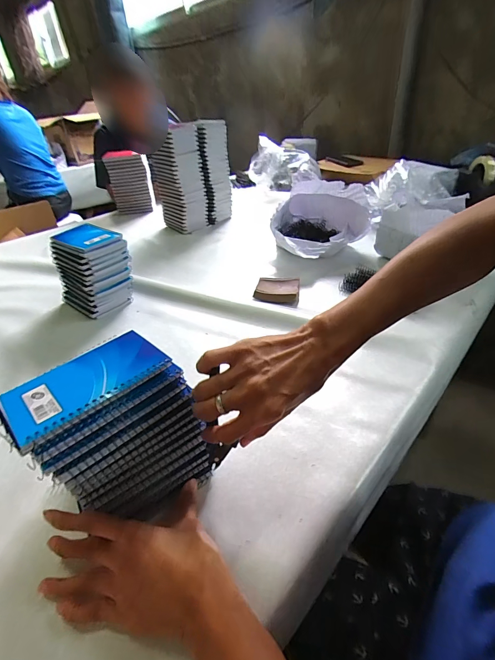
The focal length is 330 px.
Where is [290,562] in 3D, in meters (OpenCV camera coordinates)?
(0.038, 0.206, 0.293)

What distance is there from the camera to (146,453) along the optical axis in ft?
1.036

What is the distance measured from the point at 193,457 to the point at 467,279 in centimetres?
33.4

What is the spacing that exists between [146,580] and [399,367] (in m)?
0.401

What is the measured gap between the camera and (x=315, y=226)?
900mm

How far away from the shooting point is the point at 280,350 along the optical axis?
296 mm

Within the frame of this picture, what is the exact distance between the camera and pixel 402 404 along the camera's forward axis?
43.2 cm

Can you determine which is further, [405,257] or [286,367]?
[405,257]

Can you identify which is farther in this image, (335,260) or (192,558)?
(335,260)

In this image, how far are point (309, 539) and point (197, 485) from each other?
12.6cm

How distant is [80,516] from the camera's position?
0.292 m

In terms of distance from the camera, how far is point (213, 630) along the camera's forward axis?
22.2 cm

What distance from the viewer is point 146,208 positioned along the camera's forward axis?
4.340ft

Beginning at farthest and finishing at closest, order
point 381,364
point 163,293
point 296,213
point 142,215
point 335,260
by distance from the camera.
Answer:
point 142,215, point 296,213, point 335,260, point 163,293, point 381,364

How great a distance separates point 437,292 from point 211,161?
915 millimetres

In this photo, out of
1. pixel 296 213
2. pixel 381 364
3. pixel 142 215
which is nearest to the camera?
pixel 381 364

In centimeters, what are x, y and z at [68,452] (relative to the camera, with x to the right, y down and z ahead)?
(-14.2, 9.7, 26.3)

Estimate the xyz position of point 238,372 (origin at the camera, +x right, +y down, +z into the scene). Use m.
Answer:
(-0.007, 0.037, 0.283)

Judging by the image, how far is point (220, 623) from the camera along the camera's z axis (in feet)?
0.736

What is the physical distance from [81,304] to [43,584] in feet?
1.720

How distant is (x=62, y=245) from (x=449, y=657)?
0.777 m

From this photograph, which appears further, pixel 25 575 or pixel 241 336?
pixel 241 336

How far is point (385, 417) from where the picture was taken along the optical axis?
41.5cm
